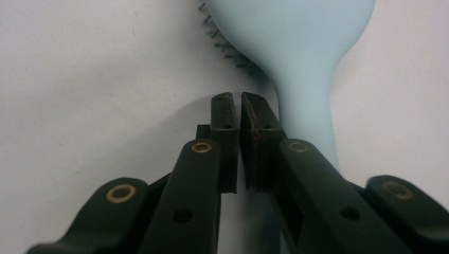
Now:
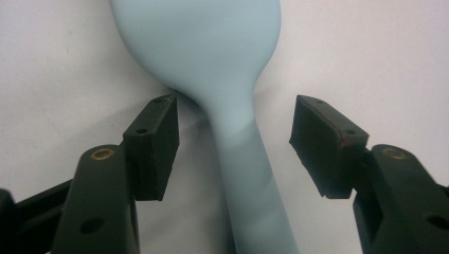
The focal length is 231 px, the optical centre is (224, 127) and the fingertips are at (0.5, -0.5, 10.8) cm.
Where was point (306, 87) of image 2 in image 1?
[381, 81]
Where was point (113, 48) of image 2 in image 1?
[179, 29]
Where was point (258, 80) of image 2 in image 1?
[339, 65]
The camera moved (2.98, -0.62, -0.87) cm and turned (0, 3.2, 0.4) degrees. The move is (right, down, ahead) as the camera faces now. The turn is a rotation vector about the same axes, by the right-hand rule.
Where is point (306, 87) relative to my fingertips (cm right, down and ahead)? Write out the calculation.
Same point in image 1: (381, 81)
Lens distortion: small
With the camera's turn undone = (381, 81) rotated by (0, -3.2, -0.4) degrees = (363, 82)
Disparity in x = 363 - 306 = 57 px
Pixels from centre = 363 - 224 = 139 px
Depth = (focal length · move right - pixels from centre · move ahead) / disparity = (231 · 2.98 - 139 · (-0.87)) / 57 = (688.38 - (-120.93)) / 57 = 809.31 / 57 = 14.2 cm
Right of the camera = (x - centre x) · depth / focal length = (306 - 224) · 14.2 / 231 = 5.0 cm
Down from the camera = (y - centre y) · depth / focal length = (87 - 127) · 14.2 / 231 = -2.5 cm
Offset = (right, down, depth) - fingertips = (5.0, -2.5, 14.2) - (0.5, -0.5, 10.8) = (4.5, -2.0, 3.4) cm
Would the fingertips close on that exact spot? no
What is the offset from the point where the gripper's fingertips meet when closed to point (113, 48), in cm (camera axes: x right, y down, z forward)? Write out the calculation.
Same point in image 1: (179, 29)
Lens distortion: small
With the camera's turn undone = (179, 29) rotated by (0, -3.2, -0.4) degrees = (165, 28)
Disparity in x = 165 - 113 = 52 px
Pixels from centre = 165 - 224 = -59 px
Depth = (focal length · move right - pixels from centre · move ahead) / disparity = (231 · 2.98 - (-59) · (-0.87)) / 52 = (688.38 - 51.33) / 52 = 637.05 / 52 = 12.3 cm
Right of the camera = (x - centre x) · depth / focal length = (113 - 224) · 12.3 / 231 = -5.9 cm
Down from the camera = (y - centre y) · depth / focal length = (48 - 127) · 12.3 / 231 = -4.2 cm
Offset = (right, down, depth) - fingertips = (-5.9, -4.2, 12.3) - (0.5, -0.5, 10.8) = (-6.4, -3.7, 1.5) cm
Would the fingertips close on that exact spot? no
